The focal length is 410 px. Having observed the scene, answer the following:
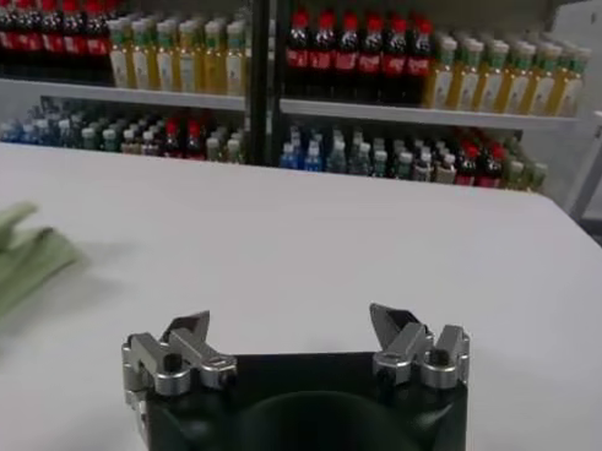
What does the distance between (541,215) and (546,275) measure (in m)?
0.133

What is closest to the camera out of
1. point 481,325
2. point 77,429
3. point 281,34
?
point 77,429

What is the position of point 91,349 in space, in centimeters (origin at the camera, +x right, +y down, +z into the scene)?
(-15.9, 9.4, 29.9)

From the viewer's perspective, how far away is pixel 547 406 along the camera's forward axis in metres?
0.294

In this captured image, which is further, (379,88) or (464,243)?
(379,88)

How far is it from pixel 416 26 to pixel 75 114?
121.5 centimetres

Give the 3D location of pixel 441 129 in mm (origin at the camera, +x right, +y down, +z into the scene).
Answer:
(506, -346, 1490)

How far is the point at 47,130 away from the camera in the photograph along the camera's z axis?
4.403 feet

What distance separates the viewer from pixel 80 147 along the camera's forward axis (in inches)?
54.76

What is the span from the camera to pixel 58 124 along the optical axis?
135.3 cm

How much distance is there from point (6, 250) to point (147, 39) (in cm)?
107.4

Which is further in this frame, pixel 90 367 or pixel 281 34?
pixel 281 34

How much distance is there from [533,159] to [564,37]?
0.419m

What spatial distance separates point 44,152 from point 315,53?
0.859 meters

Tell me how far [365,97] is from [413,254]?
93.8 centimetres

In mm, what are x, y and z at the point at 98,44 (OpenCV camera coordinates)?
(-627, -559, 1229)

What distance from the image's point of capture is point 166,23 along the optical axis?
122.2cm

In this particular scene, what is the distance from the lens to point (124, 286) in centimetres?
36.1

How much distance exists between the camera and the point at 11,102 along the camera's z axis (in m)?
1.461

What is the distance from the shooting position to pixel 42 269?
0.360 metres

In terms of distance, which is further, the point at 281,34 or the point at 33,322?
the point at 281,34

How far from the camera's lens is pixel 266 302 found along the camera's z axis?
1.180 ft

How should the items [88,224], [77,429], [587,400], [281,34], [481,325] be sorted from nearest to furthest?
[77,429]
[587,400]
[481,325]
[88,224]
[281,34]
